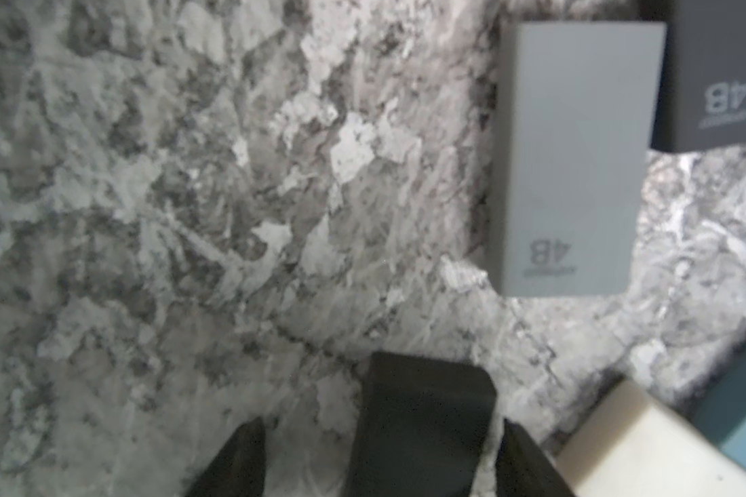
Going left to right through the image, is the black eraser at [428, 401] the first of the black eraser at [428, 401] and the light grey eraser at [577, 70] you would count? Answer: yes
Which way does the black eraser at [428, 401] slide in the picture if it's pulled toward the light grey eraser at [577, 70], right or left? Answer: right
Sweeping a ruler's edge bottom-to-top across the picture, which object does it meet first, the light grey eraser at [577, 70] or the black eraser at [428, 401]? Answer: the black eraser
